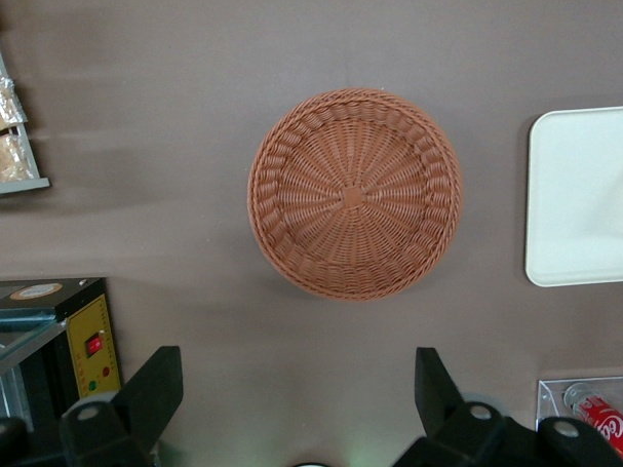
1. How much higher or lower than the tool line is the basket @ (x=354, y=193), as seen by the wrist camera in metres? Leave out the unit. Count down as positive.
-0.028
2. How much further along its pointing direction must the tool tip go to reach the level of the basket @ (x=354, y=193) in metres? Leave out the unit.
0.438
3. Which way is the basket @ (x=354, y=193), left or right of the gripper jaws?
right
